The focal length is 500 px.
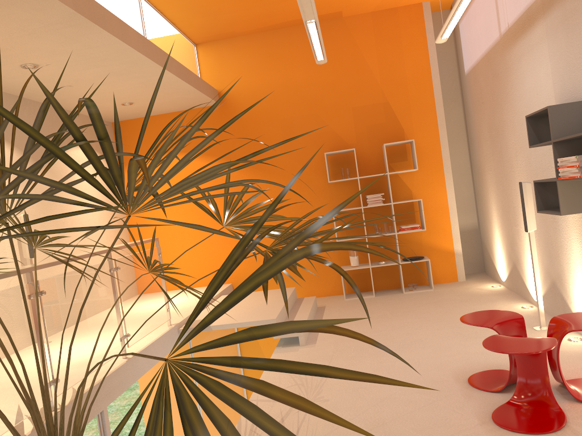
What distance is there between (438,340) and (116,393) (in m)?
2.75

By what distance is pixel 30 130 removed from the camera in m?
1.15

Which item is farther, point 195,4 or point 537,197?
point 195,4

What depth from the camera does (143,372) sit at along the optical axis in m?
4.24

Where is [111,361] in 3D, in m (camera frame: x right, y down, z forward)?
(-1.44, 1.15, 4.04)

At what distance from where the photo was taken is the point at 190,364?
1.11 metres

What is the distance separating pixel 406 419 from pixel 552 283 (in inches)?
94.2

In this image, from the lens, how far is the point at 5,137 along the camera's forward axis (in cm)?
512

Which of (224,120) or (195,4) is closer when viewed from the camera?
(195,4)

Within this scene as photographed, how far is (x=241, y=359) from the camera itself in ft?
3.45

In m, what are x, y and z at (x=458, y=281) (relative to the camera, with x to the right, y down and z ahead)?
(2.32, 0.88, 6.97)

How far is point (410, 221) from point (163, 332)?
12.3 ft

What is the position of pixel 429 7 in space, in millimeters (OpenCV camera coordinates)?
(1883, -2853, 6829)

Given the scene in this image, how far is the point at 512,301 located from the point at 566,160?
259 centimetres

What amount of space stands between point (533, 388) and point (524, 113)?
2788mm

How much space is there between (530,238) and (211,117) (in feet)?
15.2

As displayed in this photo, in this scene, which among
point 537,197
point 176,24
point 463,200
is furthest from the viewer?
point 463,200

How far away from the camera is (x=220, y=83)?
23.8ft

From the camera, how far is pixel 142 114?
286 inches

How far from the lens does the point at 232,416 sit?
6.66 metres

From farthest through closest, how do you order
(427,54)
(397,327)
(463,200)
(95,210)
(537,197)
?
(463,200) → (427,54) → (397,327) → (537,197) → (95,210)

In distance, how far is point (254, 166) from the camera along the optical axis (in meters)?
7.25

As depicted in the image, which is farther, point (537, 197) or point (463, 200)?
point (463, 200)
